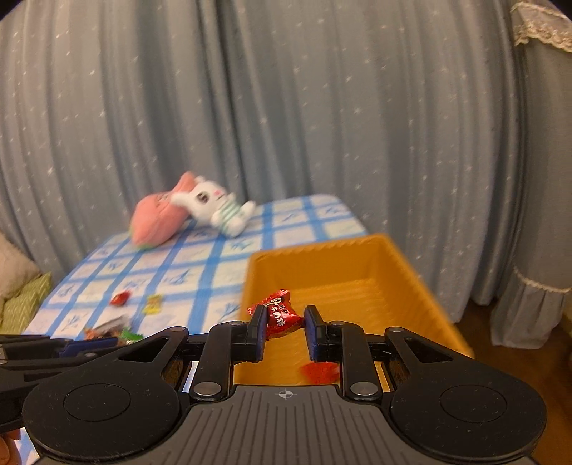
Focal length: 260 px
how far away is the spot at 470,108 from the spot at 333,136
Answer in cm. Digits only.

56.7

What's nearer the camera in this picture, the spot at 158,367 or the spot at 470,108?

spot at 158,367

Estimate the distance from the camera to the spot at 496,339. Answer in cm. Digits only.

94.5

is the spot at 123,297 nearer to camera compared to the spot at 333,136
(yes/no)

yes

